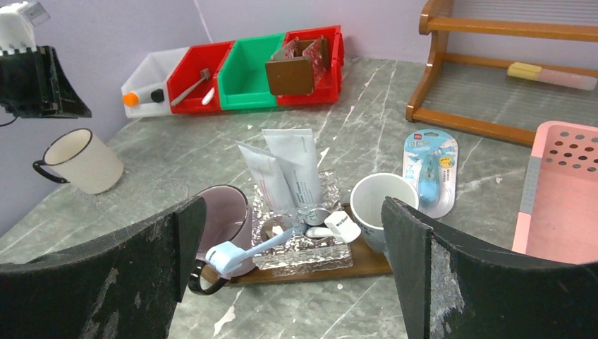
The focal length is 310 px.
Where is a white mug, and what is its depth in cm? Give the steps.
Pixel: (80, 158)
Edge pixels: (54, 142), (104, 190)
Apparent span = sqrt((104 - 54)^2 + (190 - 142)^2) = 69 px
True span: about 12.5 cm
Distance = focal length * true span / apparent span = 310 * 12.5 / 69 = 56.2 cm
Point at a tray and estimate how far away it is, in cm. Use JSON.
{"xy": [557, 229], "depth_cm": 36.6}
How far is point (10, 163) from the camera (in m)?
0.579
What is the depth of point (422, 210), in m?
0.418
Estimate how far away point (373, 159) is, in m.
0.496
